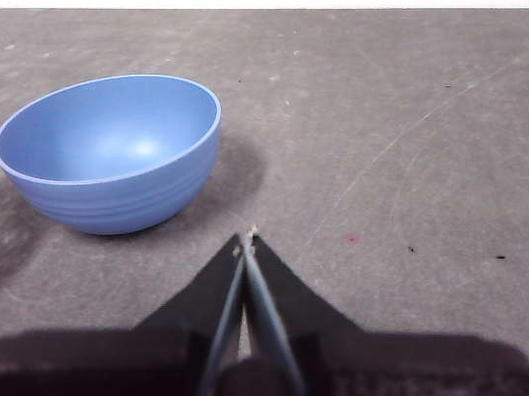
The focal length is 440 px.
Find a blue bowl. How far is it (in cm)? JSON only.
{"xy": [111, 150], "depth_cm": 36.5}
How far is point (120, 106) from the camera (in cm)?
36.5
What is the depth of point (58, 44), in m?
0.66
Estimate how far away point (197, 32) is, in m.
0.67
